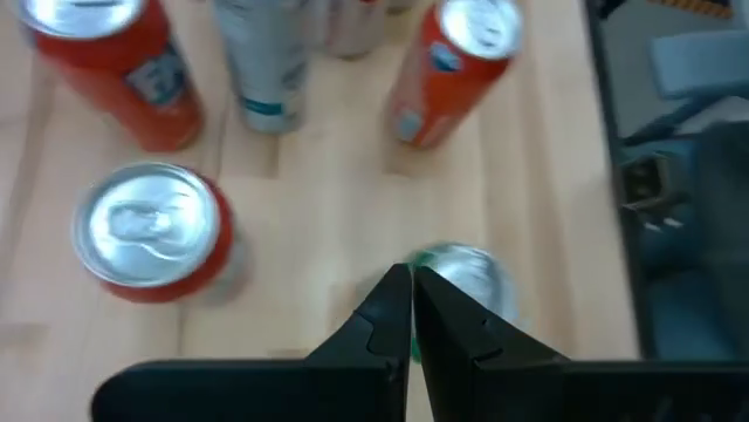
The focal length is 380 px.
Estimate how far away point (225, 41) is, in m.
0.214
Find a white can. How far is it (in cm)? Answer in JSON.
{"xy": [261, 24], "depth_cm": 18.9}
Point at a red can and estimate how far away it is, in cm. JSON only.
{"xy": [466, 42], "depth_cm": 22.2}
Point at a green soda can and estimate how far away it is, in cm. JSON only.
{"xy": [461, 263], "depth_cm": 18.2}
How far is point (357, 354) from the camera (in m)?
0.059
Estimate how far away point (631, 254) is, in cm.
35.5
